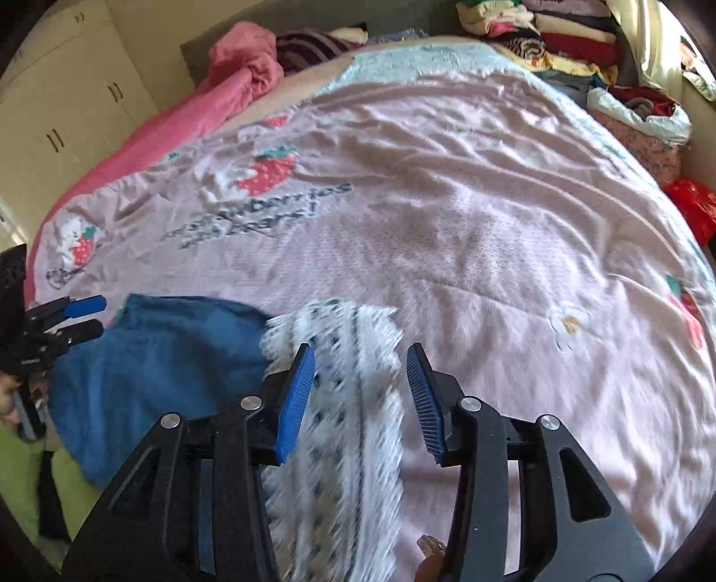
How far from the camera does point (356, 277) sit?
19.1 centimetres

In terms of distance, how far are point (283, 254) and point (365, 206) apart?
0.083m

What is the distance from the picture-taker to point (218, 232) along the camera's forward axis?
0.905 feet

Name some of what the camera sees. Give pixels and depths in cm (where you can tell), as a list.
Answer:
- wardrobe (66,103)
- red bag (691,208)
- bunched pink blanket (241,71): 77.0 cm
- white patterned garment (349,403): 12.7 cm

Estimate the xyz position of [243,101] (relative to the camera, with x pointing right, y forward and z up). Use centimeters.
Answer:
(-40.2, 75.5, 65.2)

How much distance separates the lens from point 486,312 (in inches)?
5.60

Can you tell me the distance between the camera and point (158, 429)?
57 mm

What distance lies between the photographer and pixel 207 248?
0.864ft

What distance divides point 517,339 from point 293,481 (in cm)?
14.0

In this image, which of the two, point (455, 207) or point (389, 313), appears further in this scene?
point (455, 207)

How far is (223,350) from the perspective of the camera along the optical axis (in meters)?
0.174

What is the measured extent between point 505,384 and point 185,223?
39.1 cm

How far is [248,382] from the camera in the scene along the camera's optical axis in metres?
0.157

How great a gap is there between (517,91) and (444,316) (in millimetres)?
440

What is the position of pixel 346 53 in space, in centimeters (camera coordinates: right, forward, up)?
(-5.6, 104.4, 118.9)

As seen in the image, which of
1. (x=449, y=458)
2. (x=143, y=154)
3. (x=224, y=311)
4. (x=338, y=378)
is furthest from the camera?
(x=143, y=154)

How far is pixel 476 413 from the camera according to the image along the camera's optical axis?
0.069 m

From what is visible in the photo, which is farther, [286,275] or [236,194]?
[236,194]
